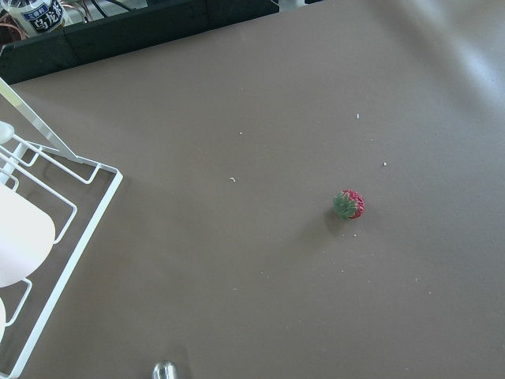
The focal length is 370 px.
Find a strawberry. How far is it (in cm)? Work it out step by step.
Location: (349, 203)
Edge pixels: (334, 204), (364, 204)
Apparent size = 364 − 334 = 30 px
True size ≈ 3.0 cm
Distance from the camera = focal length × true size / apparent size = 370 × 3.0 / 30 = 37.0 cm
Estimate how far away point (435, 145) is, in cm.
43.7
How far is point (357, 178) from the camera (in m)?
0.422
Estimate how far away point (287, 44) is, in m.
0.507
